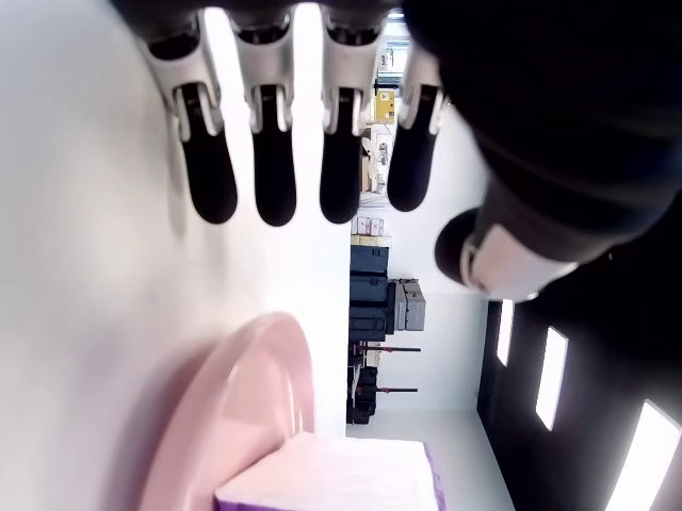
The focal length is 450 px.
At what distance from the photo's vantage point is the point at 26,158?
5.7cm

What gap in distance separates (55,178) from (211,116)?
46 millimetres

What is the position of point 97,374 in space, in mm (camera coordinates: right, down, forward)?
(-51, 25, 80)

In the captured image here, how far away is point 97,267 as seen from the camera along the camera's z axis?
0.081m

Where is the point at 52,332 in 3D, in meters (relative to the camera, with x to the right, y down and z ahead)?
(-0.052, 0.014, 0.067)

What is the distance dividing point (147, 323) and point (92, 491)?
1.82 inches

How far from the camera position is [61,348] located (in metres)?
0.069

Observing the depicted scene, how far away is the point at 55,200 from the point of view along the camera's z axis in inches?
2.62

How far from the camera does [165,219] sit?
4.32 inches

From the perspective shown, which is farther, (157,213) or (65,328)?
(157,213)

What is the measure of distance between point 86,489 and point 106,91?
0.084 meters

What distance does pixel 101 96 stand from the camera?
0.076 m

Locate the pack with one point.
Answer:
(352, 476)

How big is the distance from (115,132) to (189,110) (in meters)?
0.021

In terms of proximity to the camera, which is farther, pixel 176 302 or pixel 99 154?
pixel 176 302

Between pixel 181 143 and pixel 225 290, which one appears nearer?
pixel 181 143

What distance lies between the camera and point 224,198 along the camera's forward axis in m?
0.114

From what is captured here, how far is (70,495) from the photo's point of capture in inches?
2.54
